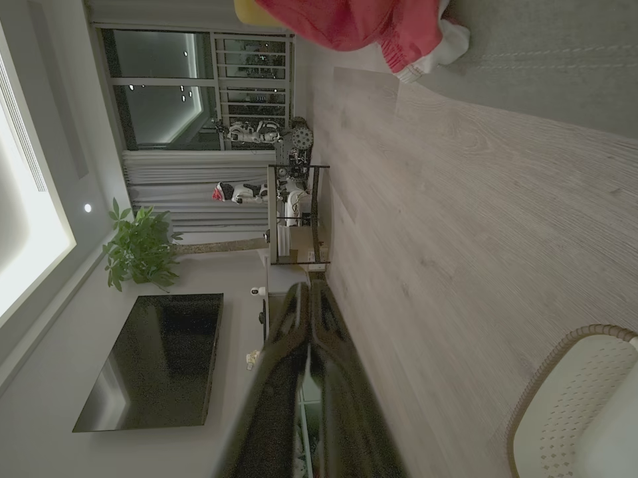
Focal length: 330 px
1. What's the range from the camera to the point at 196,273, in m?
Approximately 3.319 m.
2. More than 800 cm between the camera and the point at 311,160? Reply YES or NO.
NO.
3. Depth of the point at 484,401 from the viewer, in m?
That's 0.804 m.
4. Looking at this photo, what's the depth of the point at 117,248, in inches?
Close to 136.6 in.
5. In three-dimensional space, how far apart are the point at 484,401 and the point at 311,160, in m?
It's about 2.891 m.
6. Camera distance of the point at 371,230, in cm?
I'd estimate 160.4 cm.
